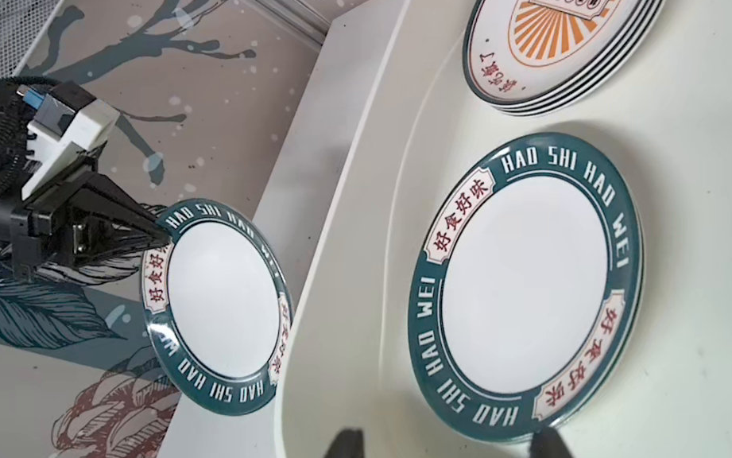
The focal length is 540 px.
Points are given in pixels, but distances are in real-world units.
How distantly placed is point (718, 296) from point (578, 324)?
0.243 ft

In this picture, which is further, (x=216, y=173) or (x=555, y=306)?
(x=216, y=173)

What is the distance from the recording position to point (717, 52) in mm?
279

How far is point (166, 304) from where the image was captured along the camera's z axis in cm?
54.6

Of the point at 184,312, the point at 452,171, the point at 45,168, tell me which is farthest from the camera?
the point at 184,312

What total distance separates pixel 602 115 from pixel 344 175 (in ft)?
0.63

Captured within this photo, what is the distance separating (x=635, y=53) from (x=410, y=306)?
230mm

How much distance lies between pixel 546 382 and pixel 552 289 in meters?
0.05

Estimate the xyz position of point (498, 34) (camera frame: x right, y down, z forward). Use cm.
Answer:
(11.2, -15.2, 42.2)

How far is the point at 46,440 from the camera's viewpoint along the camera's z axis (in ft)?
2.49

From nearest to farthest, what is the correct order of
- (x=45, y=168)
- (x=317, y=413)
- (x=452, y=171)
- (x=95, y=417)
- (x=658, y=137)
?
(x=658, y=137)
(x=317, y=413)
(x=452, y=171)
(x=45, y=168)
(x=95, y=417)

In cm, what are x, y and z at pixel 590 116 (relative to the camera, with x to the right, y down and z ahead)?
(15.6, -7.2, 34.6)

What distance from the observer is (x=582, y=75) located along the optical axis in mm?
321

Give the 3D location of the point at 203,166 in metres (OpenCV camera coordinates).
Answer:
(-0.233, -0.092, 0.833)

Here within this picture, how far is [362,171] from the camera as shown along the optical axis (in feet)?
1.36

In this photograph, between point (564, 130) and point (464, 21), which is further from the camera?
point (464, 21)

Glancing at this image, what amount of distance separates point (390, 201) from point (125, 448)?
57.2cm

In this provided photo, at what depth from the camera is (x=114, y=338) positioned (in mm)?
789

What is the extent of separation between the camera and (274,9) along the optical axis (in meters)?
0.85

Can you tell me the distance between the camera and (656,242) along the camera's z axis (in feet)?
0.92

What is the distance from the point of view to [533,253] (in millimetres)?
345

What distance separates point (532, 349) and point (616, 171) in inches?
4.33

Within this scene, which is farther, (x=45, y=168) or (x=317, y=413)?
(x=45, y=168)
